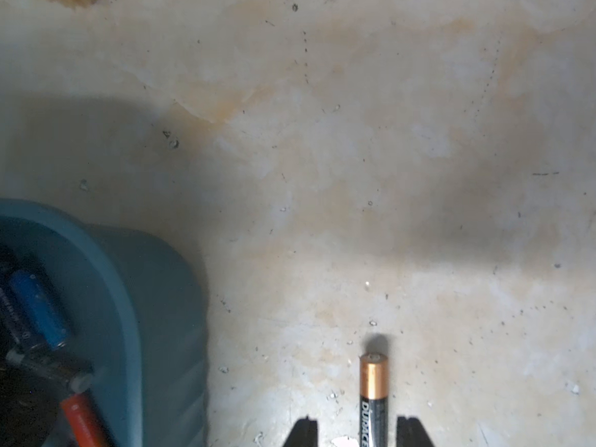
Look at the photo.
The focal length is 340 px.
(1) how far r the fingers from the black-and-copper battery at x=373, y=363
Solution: 0.07 meters
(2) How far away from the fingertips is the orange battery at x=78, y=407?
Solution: 0.16 meters
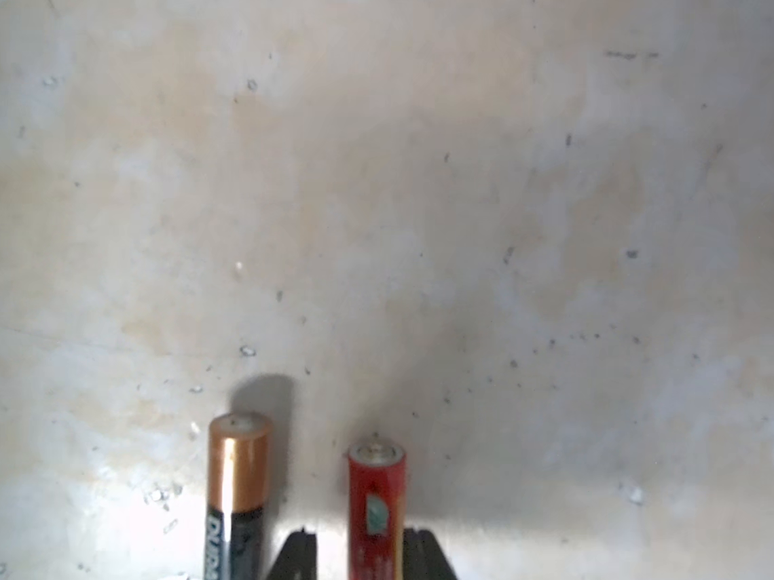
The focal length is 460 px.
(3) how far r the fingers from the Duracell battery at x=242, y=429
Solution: 0.04 meters
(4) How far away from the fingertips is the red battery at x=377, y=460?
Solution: 0.02 meters
